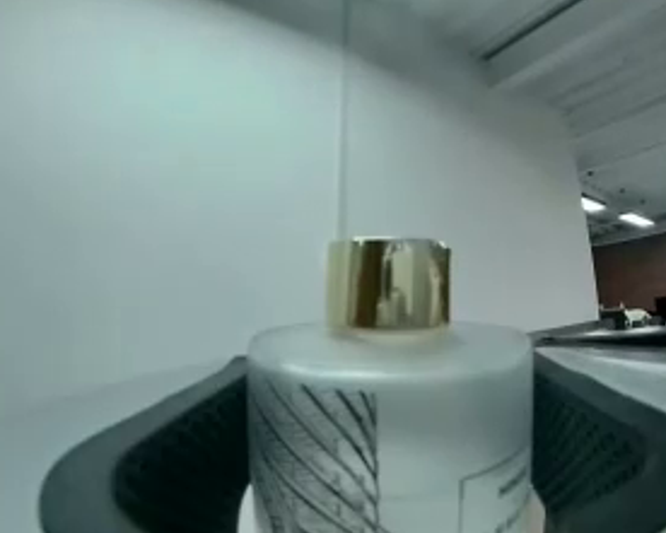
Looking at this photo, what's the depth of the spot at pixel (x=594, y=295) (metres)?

Around 2.210 m.

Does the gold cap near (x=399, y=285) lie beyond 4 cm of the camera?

Yep.

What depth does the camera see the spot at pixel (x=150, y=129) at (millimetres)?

Around 937 mm.

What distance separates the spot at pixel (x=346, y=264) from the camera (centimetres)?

Around 8.4 cm.

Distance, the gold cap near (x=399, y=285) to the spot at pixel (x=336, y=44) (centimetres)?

Around 148.3 cm.

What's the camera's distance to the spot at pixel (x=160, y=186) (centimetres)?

Around 94.7 cm.

